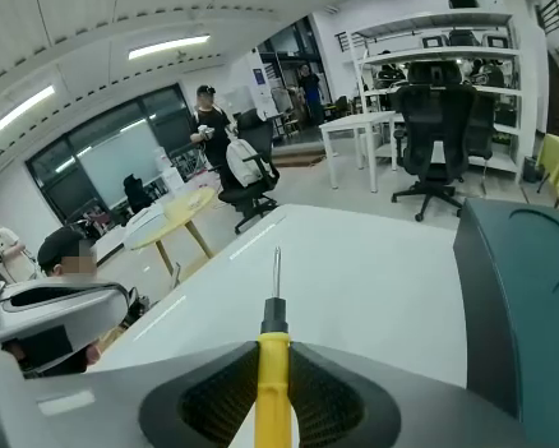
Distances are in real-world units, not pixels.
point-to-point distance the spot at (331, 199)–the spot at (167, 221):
1.728 m
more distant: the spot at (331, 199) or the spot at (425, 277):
the spot at (331, 199)
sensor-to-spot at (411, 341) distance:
0.135 m
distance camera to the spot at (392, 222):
0.281 m
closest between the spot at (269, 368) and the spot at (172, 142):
the spot at (269, 368)
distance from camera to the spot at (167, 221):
0.884 m
